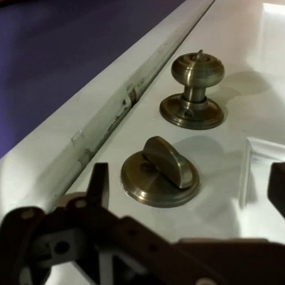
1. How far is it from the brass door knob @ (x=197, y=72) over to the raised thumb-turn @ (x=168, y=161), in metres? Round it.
0.11
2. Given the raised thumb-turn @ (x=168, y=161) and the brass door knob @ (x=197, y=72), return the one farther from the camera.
brass door knob
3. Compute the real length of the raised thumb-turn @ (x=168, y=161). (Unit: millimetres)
49
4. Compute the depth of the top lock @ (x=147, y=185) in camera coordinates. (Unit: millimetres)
220
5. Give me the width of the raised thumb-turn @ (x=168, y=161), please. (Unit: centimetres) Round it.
2
